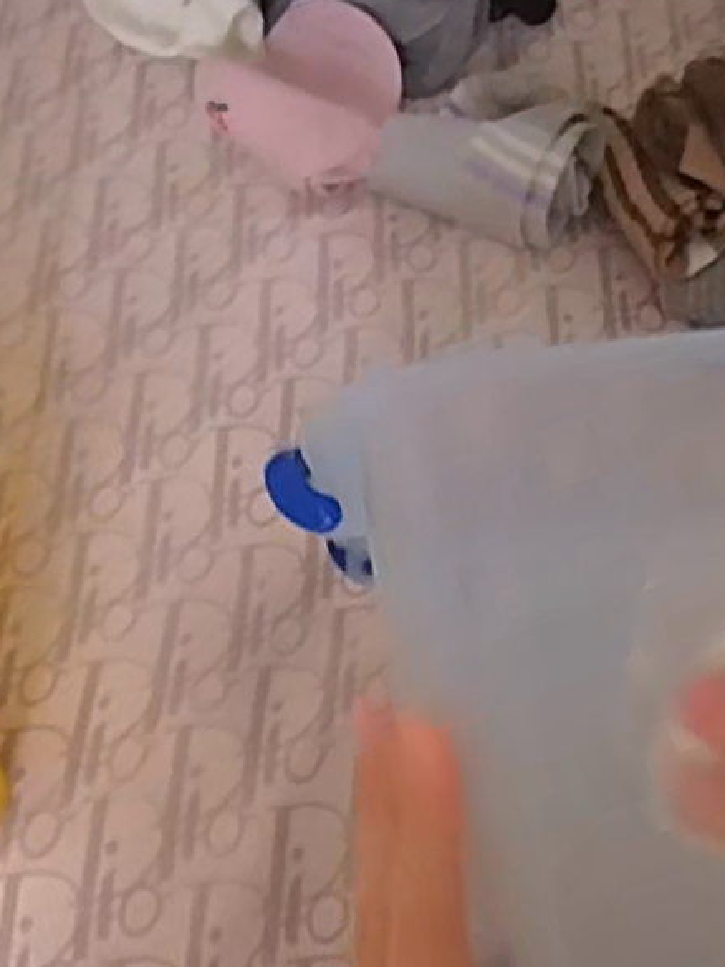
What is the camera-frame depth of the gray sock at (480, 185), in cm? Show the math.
Edges: (366, 176), (590, 176)
Real span parallel to the image plane ≈ 10.2 cm
Span in the image = 590 − 366 = 224 px
Focal length ≈ 1160 px
Depth = focal length × real span / span in the image = 1160 × 10.2 / 224 = 52.8 cm
